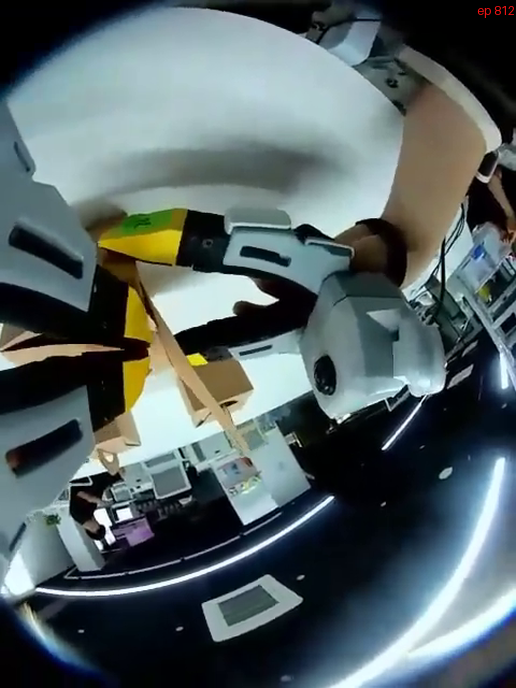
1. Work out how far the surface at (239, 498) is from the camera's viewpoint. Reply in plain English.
The distance from the camera to the surface at (239, 498) is 3.30 meters.
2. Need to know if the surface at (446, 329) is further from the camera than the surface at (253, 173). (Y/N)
Y
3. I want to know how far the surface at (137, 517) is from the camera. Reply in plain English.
The surface at (137, 517) lies at roughly 2.08 meters from the camera.
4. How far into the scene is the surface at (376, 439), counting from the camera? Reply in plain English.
From the viewpoint of this photo, the surface at (376, 439) is 4.45 meters away.
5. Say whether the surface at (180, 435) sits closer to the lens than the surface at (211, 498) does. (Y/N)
Y
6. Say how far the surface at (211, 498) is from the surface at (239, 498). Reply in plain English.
distance from the surface at (211, 498) to the surface at (239, 498) is roughly 1.21 meters
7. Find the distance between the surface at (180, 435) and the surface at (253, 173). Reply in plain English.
The Euclidean distance from the surface at (180, 435) to the surface at (253, 173) measures 0.79 meters.
